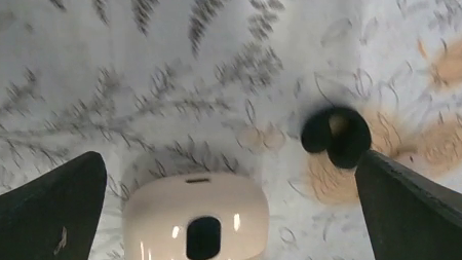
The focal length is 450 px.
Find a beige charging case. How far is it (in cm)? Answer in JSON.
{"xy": [194, 215], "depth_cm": 14.9}
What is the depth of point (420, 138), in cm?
18.7
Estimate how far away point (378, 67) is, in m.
0.17
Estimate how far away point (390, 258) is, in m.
0.12
